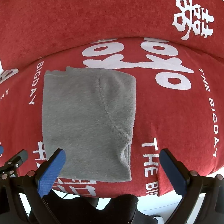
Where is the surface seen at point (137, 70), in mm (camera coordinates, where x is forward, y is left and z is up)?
(290, -72, 116)

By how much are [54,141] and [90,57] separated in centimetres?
26.3

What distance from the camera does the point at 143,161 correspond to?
242 mm

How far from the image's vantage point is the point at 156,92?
272 mm

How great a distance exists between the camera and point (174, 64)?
290mm

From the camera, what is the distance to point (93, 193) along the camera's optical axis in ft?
0.858

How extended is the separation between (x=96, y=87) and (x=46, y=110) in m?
0.126

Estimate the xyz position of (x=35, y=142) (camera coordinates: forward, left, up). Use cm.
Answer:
(27.6, 23.9, -9.2)

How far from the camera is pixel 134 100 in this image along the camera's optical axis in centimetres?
22.8

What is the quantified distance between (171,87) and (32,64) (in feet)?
1.731

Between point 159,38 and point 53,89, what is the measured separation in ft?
1.245

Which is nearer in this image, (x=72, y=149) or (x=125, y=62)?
(x=72, y=149)

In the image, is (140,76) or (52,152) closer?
(52,152)

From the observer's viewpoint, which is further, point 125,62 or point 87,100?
point 125,62

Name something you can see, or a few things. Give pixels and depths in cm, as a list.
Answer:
- neat rectangle (87, 121): 22.4 cm

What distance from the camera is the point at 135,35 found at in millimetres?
302

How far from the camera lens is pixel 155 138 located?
0.794 feet

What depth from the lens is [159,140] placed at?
24.4cm
